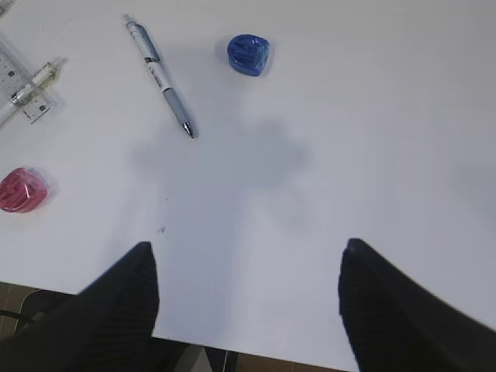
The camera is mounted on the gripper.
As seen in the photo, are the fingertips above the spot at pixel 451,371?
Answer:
Yes.
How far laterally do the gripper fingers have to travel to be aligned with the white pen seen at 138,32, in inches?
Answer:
Left 4.1 in.
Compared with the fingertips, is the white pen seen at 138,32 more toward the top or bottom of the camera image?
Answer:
Top.
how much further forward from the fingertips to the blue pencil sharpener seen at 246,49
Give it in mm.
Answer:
299 mm.
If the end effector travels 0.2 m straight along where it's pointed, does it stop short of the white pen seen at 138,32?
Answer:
Yes.
